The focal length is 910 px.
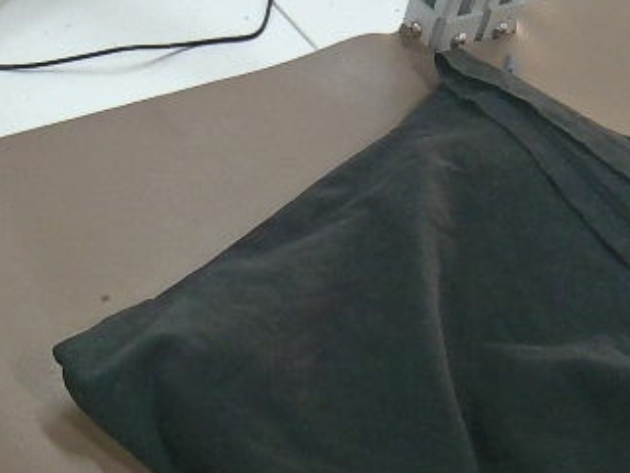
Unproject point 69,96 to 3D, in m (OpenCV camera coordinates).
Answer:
(-0.174, -0.099, 0.643)

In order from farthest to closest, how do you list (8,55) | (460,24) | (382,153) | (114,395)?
(8,55) > (460,24) > (382,153) > (114,395)

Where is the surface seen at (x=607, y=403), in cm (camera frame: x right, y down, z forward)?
(12.4, 7.1, 39.5)

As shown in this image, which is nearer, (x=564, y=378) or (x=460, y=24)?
(x=564, y=378)

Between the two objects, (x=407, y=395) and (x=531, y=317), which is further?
(x=531, y=317)

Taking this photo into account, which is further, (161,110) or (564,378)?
(161,110)

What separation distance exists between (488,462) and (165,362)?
5.33 inches

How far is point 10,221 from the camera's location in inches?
16.29

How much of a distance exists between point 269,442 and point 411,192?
0.524 feet

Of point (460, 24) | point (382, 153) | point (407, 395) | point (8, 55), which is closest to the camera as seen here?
point (407, 395)

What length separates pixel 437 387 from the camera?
0.382 metres

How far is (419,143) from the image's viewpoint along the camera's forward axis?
479mm

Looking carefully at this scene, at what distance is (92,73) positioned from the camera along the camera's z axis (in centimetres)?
66.6

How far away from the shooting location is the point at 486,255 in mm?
442

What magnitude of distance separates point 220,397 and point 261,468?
3.3cm

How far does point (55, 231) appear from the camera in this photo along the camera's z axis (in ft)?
1.360

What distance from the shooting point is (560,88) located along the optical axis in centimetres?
55.7

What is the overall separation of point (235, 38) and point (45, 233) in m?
0.353

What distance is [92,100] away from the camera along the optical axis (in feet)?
2.119

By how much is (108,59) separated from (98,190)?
27.0 centimetres

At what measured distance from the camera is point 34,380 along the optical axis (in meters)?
0.358

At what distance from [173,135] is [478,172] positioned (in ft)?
0.515

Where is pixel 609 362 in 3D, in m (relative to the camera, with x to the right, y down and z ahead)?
(0.129, 0.056, 0.410)
